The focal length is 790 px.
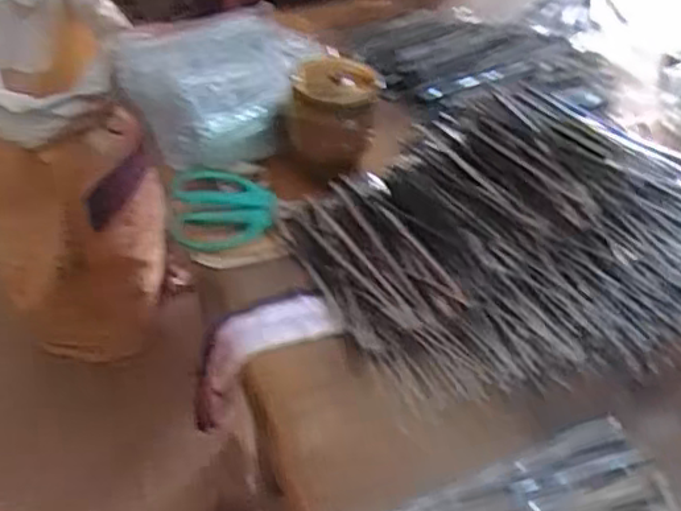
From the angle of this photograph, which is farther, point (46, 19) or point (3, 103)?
point (46, 19)

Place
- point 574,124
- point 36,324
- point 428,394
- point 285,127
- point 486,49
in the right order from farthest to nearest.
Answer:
point 36,324 > point 486,49 > point 285,127 > point 574,124 > point 428,394

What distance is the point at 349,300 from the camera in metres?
0.641

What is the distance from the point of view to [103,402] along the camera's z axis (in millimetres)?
1294

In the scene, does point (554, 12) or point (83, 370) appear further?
point (83, 370)

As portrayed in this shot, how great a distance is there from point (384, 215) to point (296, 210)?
0.095 m

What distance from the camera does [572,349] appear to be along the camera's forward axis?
59.0 cm

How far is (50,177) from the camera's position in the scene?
1084 mm

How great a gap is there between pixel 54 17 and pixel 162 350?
1.794 feet

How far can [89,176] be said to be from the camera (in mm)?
1076

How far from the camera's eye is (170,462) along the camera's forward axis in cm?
123.0

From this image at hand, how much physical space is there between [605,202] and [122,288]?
85.6 cm

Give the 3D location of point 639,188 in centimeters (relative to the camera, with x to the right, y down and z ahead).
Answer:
(22.0, -5.0, 57.7)

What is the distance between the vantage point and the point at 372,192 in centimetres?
70.7

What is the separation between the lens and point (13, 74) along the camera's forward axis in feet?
4.030

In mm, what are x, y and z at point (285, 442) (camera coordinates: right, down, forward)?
(-38, 129, 551)

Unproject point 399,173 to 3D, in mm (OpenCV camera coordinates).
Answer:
(53, -74, 707)

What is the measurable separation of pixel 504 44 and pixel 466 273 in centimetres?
43.1

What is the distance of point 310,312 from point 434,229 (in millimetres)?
121

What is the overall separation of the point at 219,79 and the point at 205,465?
67.5 cm

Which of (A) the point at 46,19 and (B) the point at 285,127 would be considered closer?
(B) the point at 285,127

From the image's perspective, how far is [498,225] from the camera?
2.028 feet

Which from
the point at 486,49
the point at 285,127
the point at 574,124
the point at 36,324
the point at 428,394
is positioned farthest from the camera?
the point at 36,324
